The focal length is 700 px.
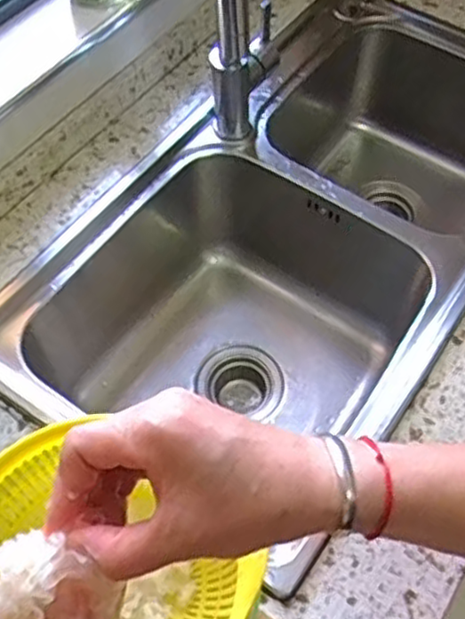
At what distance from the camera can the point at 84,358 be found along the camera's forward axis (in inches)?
33.75

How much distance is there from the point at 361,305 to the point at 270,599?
1.363 feet

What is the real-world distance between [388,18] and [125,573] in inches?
33.49

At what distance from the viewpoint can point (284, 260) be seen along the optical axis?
0.92 m

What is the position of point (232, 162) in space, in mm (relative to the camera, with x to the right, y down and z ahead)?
(1, -178, 842)

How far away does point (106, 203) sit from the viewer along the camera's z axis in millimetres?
798

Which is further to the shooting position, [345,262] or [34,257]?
[345,262]

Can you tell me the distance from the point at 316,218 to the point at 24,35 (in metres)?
0.39

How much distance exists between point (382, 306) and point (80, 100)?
436mm

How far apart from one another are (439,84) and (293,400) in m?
0.51

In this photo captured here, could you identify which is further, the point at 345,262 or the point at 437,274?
the point at 345,262

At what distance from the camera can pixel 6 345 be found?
2.311 ft

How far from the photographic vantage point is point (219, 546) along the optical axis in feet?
1.01

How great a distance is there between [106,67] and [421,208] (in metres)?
0.51

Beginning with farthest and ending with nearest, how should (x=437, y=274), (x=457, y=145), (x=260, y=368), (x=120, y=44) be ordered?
(x=457, y=145) > (x=260, y=368) > (x=120, y=44) > (x=437, y=274)

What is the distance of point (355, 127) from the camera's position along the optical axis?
1.07 m

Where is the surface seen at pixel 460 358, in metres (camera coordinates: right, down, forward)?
(0.228, 0.049, 0.688)

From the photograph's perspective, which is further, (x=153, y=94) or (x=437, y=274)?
(x=153, y=94)

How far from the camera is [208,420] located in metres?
0.32

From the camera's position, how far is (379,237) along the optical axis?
79.4 cm

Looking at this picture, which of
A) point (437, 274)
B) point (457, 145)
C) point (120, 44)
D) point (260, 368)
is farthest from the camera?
point (457, 145)

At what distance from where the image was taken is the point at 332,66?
100.5 centimetres

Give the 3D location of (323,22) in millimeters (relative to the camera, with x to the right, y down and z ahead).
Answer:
(128, -406, 962)
